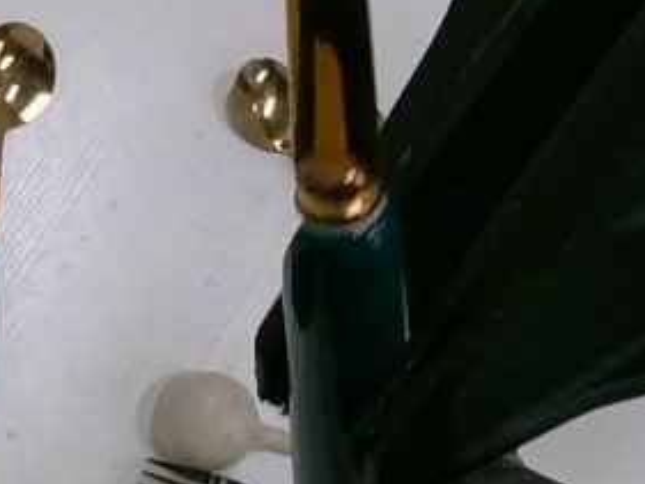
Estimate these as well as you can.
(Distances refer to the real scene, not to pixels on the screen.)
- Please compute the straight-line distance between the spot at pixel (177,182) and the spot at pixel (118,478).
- 145 millimeters
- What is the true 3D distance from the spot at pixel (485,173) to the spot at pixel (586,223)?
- 15 millimeters
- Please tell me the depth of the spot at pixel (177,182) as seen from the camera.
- 437 millimeters
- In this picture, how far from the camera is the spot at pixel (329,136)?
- 78 millimeters
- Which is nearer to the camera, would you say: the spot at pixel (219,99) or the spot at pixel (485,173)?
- The spot at pixel (485,173)
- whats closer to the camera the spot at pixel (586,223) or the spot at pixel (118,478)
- The spot at pixel (586,223)
